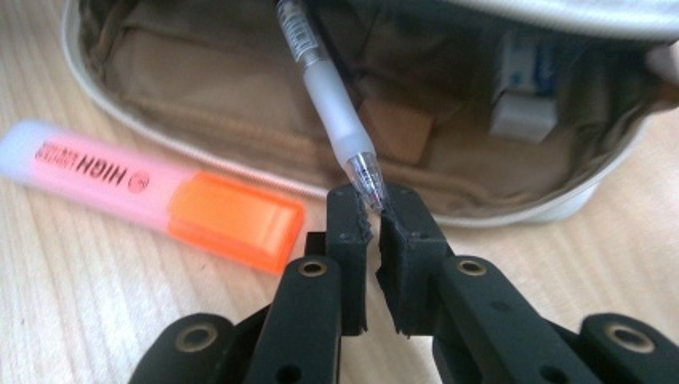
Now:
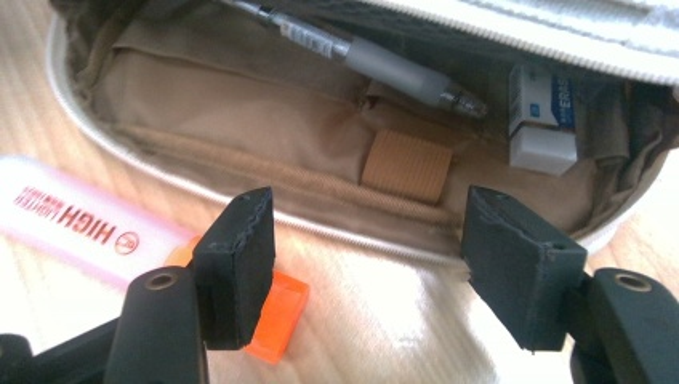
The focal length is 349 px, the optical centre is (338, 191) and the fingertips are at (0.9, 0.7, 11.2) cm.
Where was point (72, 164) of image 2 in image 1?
[85, 129]
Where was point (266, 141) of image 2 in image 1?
[261, 111]
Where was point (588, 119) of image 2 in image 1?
[571, 88]
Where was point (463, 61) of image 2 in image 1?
[451, 36]
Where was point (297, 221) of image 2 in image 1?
[286, 182]
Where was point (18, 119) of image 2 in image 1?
[37, 90]
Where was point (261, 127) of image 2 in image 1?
[257, 98]
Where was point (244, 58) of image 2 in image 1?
[242, 36]
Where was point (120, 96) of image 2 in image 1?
[128, 70]
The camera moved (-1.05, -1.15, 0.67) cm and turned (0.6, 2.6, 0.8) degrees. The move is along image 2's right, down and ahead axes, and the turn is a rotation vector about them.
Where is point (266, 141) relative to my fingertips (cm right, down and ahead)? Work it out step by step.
Same point in image 1: (261, 111)
Lens distortion: small
Without the rotation = (261, 111) rotated by (-0.6, -2.6, -0.8) degrees = (243, 115)
Disparity in y = 115 - 141 = -26 px
Pixels from centre = 115 - 191 = -76 px
Depth = (focal length × move down - pixels from centre × move ahead) / disparity = (349 × (-1.15) - (-76) × 0.67) / (-26) = (-401.35 - (-50.92)) / (-26) = -350.43 / (-26) = 13.5 cm
Right of the camera = (x - centre x) × depth / focal length = (266 - 338) × 13.5 / 349 = -2.8 cm
Down from the camera = (y - centre y) × depth / focal length = (141 - 191) × 13.5 / 349 = -1.9 cm
From the fingertips = (right, down, depth) - fingertips = (-2.8, -1.9, 13.5) - (0.9, 0.7, 11.2) = (-3.7, -2.6, 2.3) cm
Between the fingers? no
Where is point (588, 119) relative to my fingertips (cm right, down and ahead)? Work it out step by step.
Same point in image 1: (571, 88)
Lens distortion: small
Without the rotation = (571, 88) rotated by (-0.6, -2.6, -0.8) degrees = (547, 92)
Disparity in x = 547 - 588 = -41 px
Pixels from centre = 547 - 338 = 209 px
Depth = (focal length × move right - pixels from centre × move ahead) / disparity = (349 × (-1.05) - 209 × 0.67) / (-41) = (-366.45 - 140.03) / (-41) = -506.48 / (-41) = 12.4 cm
Right of the camera = (x - centre x) × depth / focal length = (588 - 338) × 12.4 / 349 = 8.9 cm
Down from the camera = (y - centre y) × depth / focal length = (119 - 191) × 12.4 / 349 = -2.6 cm
From the fingertips = (right, down, depth) - fingertips = (8.9, -2.6, 12.4) - (0.9, 0.7, 11.2) = (8.0, -3.3, 1.2) cm
Between the fingers? no
